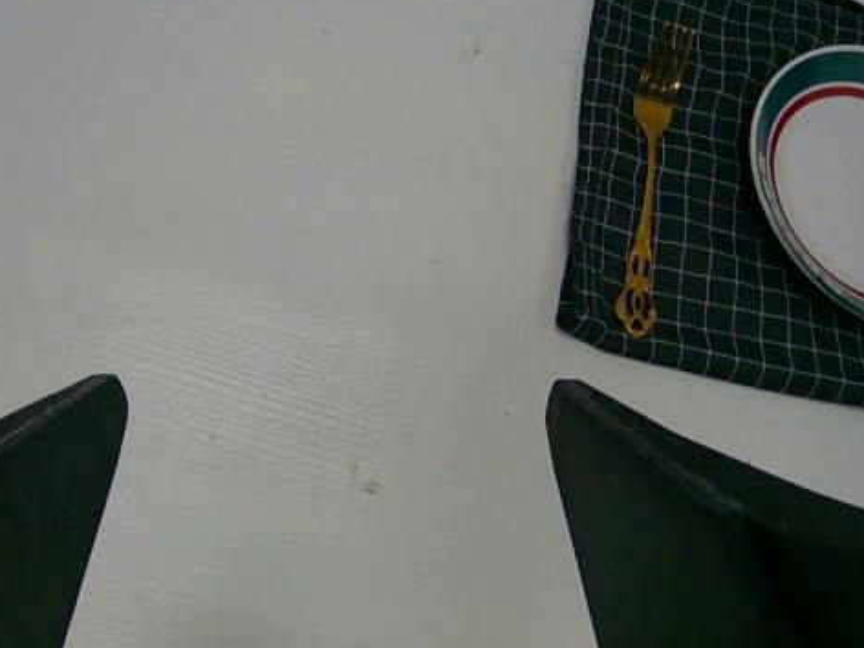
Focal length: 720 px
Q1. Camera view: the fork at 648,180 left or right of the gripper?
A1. Should be right.

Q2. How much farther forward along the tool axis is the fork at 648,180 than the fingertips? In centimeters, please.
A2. The fork at 648,180: 25.4 centimeters.

